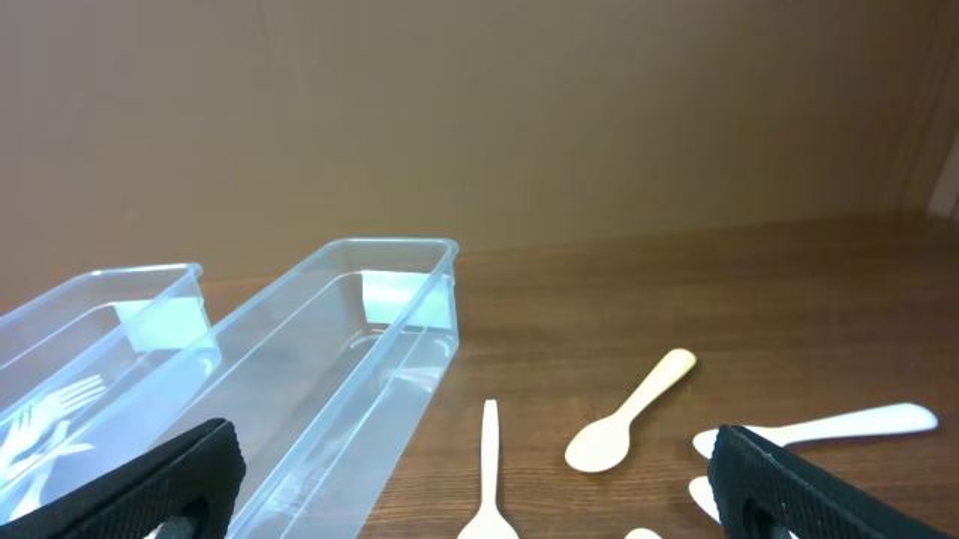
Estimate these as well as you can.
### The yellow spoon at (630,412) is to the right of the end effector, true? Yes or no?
yes

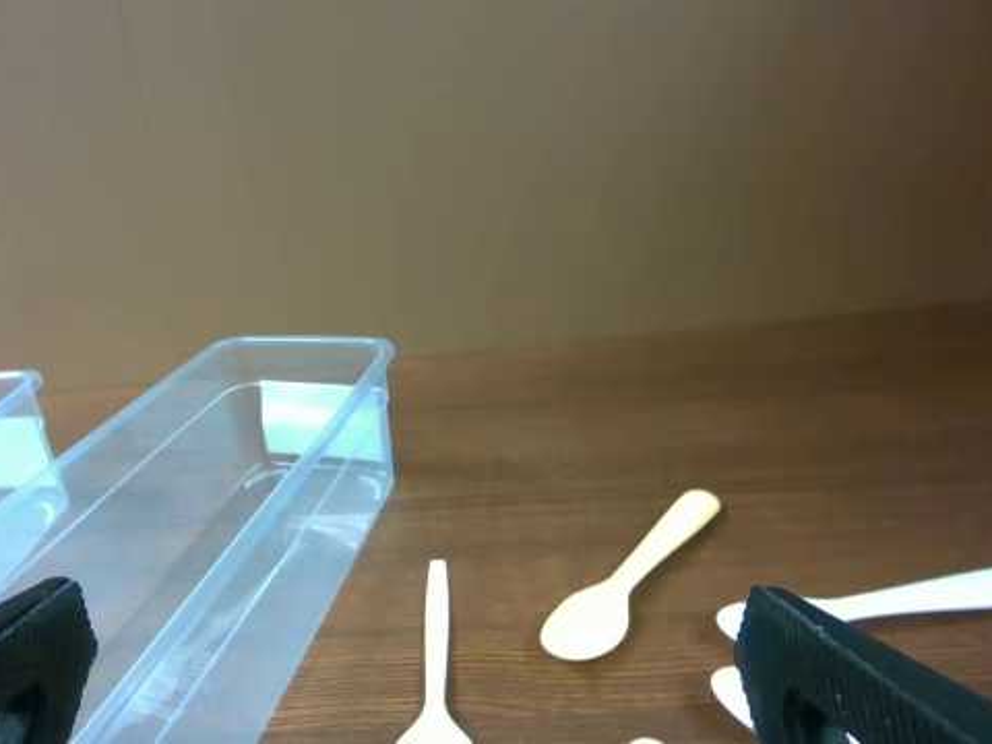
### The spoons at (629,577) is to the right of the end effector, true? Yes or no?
yes

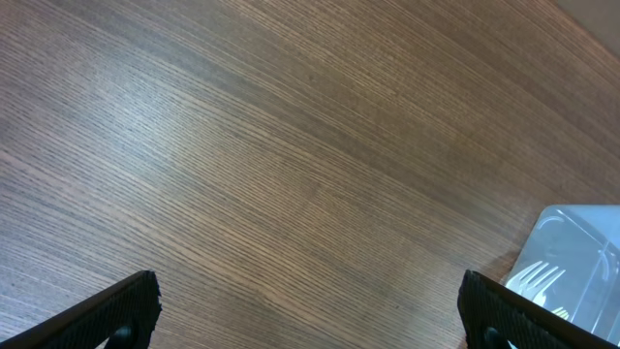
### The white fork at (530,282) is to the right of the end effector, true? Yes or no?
yes

